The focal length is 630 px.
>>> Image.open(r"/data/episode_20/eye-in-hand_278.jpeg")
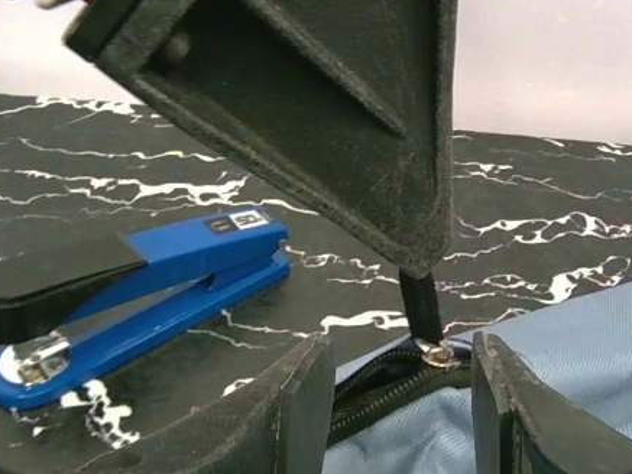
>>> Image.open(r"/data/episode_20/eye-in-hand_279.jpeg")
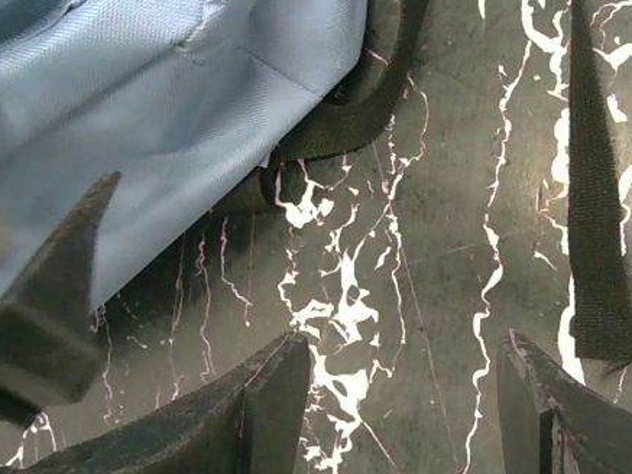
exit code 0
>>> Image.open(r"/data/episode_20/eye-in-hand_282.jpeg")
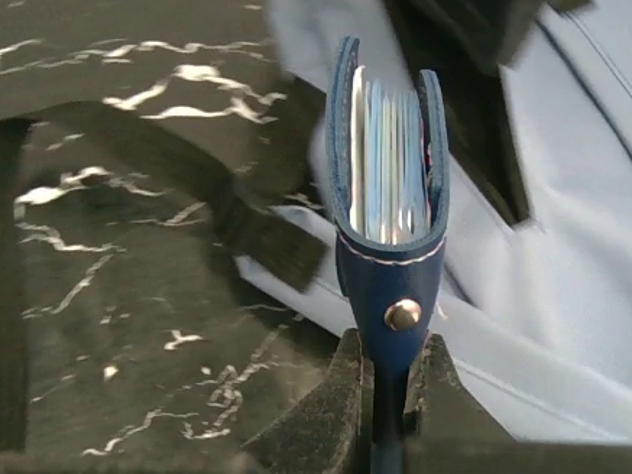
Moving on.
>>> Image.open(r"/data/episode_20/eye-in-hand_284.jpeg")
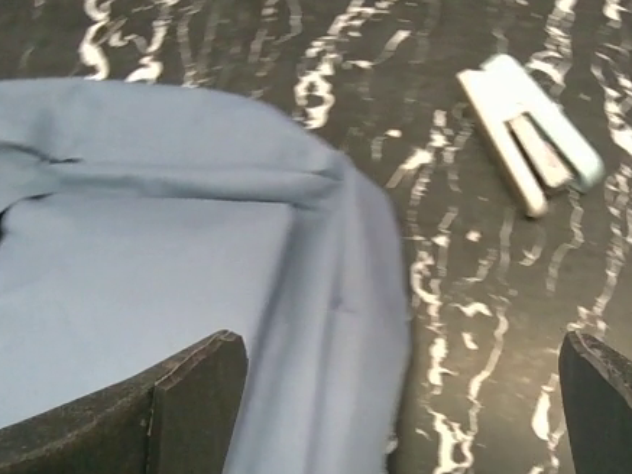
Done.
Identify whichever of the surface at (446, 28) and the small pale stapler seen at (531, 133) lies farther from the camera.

The surface at (446, 28)

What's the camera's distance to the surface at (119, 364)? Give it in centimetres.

32.5 cm

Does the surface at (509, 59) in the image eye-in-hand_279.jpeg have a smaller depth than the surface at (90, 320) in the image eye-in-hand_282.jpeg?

Yes

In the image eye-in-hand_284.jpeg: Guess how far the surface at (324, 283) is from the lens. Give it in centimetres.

31.9 cm

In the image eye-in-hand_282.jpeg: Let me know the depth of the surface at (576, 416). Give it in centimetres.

29.0 cm

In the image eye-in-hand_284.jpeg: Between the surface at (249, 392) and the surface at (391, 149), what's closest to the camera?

The surface at (249, 392)

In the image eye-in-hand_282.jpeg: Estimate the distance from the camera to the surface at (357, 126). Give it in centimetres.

10.9 cm

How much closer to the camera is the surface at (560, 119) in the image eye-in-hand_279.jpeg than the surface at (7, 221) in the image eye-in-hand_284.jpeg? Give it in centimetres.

12.6 cm

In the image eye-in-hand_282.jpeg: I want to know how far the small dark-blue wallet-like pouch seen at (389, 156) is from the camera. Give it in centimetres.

10.7 cm

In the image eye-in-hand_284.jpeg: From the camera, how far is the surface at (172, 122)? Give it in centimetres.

39.4 cm

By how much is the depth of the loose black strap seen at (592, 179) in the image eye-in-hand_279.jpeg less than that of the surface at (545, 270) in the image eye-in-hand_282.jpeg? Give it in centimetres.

7.1 cm

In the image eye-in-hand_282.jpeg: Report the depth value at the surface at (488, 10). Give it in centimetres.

25.7 cm

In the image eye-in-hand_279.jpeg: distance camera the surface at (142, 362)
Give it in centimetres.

34.3 cm

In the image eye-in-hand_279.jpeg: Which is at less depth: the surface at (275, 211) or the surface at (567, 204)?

The surface at (567, 204)

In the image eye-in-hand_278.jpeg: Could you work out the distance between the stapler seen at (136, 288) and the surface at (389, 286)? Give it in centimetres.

13.9 cm

